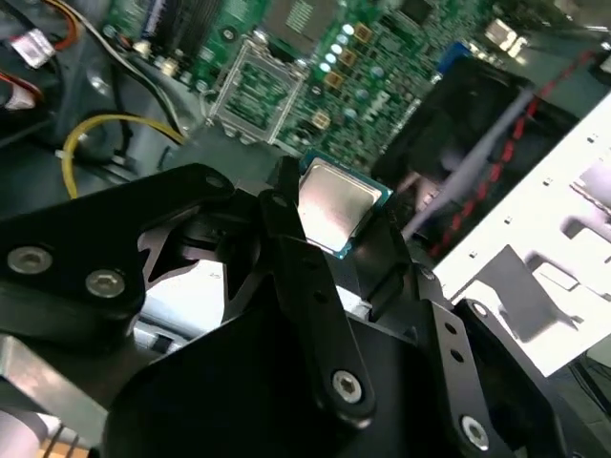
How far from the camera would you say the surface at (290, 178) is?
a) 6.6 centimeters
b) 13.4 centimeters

b) 13.4 centimeters

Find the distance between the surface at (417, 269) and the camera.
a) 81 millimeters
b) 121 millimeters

b) 121 millimeters

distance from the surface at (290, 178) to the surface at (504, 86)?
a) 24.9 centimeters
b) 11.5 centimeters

b) 11.5 centimeters

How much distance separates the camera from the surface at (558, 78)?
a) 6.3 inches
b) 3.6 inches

a) 6.3 inches

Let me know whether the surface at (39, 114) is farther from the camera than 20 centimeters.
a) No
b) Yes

b) Yes

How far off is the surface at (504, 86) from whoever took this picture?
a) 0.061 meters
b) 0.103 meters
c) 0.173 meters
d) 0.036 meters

c) 0.173 meters

